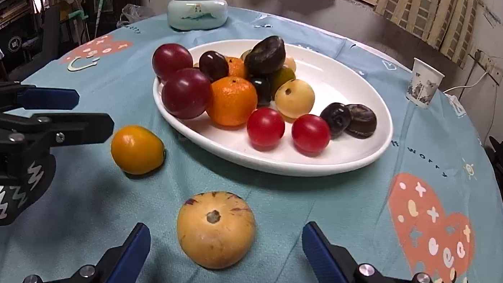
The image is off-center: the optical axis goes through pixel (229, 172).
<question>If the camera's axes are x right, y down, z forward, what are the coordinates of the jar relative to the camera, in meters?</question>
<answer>[-0.061, -0.311, 0.360]</answer>
